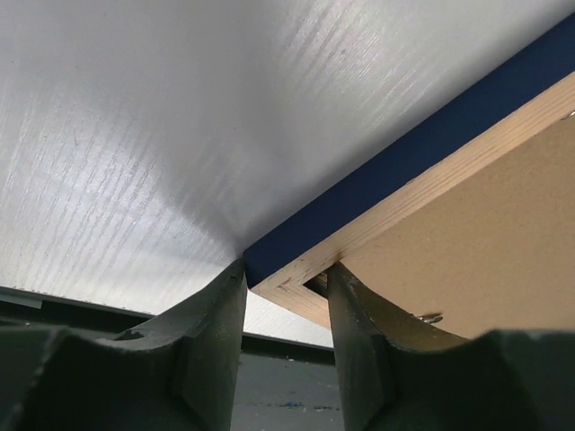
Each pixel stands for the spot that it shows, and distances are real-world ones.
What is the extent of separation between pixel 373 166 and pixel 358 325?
5.6 cm

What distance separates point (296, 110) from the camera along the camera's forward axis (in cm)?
9.7

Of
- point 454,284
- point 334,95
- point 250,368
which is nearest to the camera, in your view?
point 334,95

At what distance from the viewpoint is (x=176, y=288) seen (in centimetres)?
14.8

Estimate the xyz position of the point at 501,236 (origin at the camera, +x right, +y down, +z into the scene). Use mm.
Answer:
(94, 7, 156)

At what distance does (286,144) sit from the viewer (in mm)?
105

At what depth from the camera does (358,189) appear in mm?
115

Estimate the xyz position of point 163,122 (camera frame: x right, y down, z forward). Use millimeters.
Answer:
(-34, -26, 94)

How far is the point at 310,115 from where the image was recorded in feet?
0.33

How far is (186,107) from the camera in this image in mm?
91

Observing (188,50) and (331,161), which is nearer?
(188,50)

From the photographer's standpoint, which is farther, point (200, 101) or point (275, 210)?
point (275, 210)

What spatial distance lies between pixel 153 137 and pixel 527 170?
12.7 centimetres

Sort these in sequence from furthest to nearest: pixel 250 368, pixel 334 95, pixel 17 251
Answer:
pixel 250 368 → pixel 17 251 → pixel 334 95

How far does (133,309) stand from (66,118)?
0.09m

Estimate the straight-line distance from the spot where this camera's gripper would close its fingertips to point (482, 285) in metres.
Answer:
0.12

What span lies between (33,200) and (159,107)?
5.2 centimetres

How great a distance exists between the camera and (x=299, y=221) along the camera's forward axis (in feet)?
0.41

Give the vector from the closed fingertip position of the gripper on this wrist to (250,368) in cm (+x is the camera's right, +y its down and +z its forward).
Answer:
(-2.3, 7.5, 7.0)

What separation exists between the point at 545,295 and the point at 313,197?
187mm

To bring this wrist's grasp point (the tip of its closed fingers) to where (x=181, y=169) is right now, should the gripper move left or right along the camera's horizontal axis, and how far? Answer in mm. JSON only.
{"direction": "left", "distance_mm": 31}

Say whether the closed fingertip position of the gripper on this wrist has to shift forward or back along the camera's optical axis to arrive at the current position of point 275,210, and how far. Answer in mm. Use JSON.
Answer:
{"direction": "back", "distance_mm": 26}

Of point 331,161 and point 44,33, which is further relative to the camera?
point 331,161

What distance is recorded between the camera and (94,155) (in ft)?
0.32

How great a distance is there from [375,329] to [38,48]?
9.4cm

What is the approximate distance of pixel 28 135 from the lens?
0.09 metres

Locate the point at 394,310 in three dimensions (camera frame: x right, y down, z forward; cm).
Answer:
(2.6, 2.2, 8.8)
